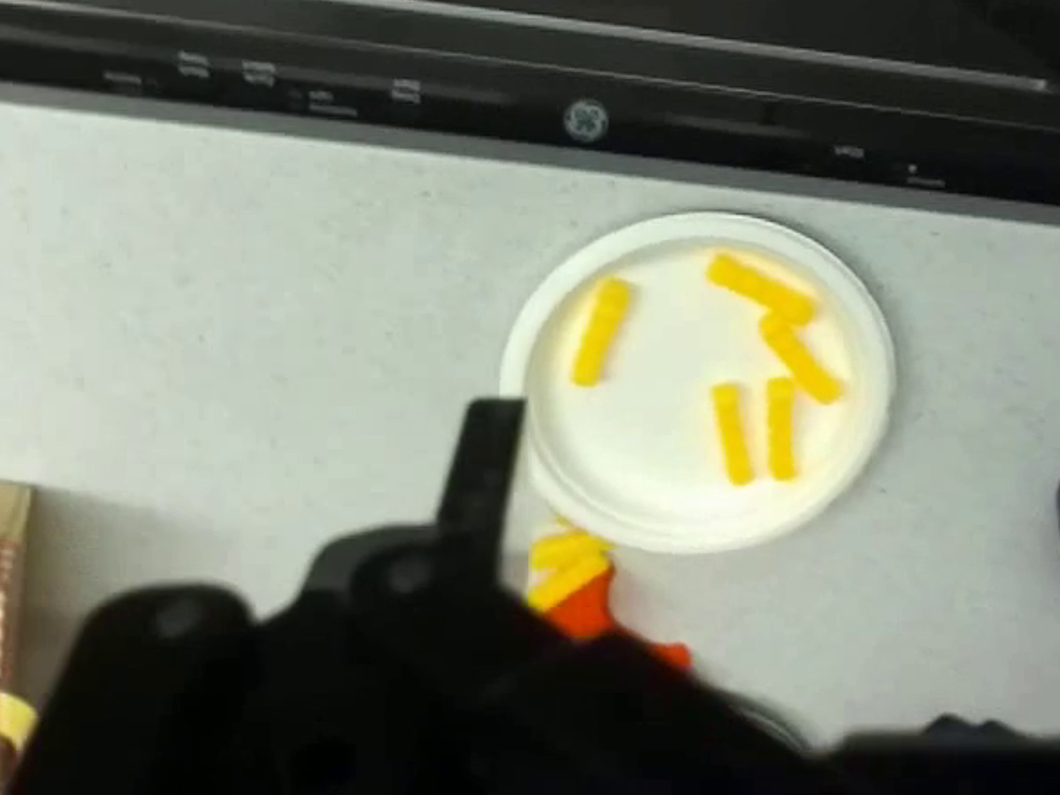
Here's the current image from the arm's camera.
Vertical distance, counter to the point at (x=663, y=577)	0.0 centimeters
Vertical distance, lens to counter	54.6 centimeters
